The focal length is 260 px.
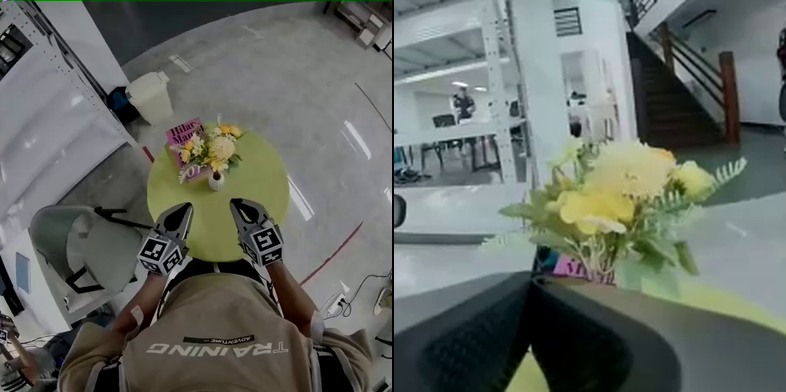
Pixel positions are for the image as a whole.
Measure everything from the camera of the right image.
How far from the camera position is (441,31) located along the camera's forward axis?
781 millimetres

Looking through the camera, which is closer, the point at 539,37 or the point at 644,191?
the point at 644,191

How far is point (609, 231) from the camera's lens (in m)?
0.23

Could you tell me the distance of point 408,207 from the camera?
126.1 centimetres

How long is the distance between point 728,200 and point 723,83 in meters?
2.35

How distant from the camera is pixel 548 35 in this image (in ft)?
3.95

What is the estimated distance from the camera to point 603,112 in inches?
164.85

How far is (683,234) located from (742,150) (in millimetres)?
1985

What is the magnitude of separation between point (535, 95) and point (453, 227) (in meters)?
0.81

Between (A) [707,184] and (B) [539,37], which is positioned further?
(B) [539,37]

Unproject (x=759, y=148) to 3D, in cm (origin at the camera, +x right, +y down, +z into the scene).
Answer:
(220.9, -52.0, 317.2)

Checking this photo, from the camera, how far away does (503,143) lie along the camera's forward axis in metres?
0.94

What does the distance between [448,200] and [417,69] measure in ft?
3.03

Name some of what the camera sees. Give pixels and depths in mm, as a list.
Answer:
- flowers (626, 200): 228 mm

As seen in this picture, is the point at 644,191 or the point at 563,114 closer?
the point at 644,191

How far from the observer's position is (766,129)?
4.21 m

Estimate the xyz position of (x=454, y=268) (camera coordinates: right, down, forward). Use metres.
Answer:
(-0.833, 0.499, 1.518)

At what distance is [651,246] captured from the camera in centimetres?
23.9
